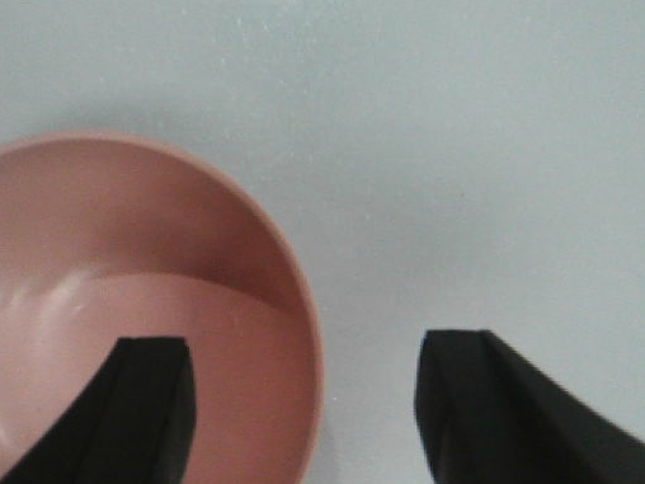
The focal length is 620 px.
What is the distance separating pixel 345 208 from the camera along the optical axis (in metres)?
0.231

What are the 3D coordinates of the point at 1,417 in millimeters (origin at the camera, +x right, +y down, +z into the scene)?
(-103, 56, 201)

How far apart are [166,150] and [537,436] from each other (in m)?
0.127

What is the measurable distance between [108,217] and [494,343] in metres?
0.141

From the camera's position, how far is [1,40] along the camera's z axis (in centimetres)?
23.6

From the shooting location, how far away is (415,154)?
233 mm

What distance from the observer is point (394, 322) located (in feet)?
0.745

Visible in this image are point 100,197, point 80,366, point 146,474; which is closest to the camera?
point 146,474

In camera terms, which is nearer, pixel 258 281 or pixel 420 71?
pixel 258 281

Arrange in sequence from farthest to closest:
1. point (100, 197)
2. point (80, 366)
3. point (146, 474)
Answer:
point (80, 366)
point (100, 197)
point (146, 474)

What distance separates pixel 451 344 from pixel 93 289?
0.486ft

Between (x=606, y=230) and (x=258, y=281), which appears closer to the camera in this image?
(x=258, y=281)

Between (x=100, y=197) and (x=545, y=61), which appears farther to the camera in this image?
(x=545, y=61)

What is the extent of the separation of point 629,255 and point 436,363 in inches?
6.00

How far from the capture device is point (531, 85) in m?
0.236

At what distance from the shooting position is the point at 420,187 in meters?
0.232

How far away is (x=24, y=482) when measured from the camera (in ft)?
0.279

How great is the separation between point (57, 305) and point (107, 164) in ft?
0.202

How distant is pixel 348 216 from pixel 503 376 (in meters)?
0.135

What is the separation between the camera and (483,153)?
0.234 m

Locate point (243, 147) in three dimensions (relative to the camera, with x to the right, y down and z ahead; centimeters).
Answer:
(-3.0, -3.5, 23.3)

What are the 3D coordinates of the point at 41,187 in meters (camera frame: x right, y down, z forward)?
(-0.085, -0.016, 0.186)

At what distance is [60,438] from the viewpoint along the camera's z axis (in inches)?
3.68
